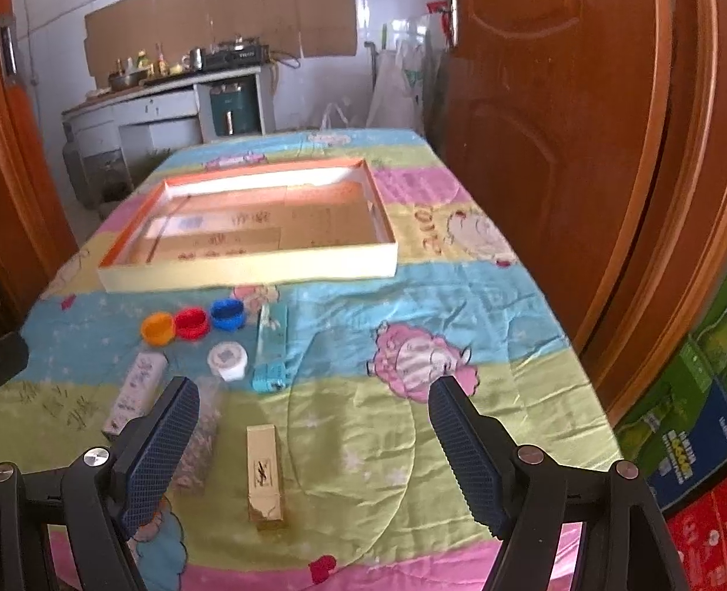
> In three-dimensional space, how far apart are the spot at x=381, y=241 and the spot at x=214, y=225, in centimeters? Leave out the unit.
19.5
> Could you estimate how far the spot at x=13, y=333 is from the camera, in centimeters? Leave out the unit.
10.8
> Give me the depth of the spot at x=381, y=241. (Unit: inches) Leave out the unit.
14.7
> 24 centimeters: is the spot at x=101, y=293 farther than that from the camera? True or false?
True.
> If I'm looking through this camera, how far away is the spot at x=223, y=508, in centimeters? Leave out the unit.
17.1
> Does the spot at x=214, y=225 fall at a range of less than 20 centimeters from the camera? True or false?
False.
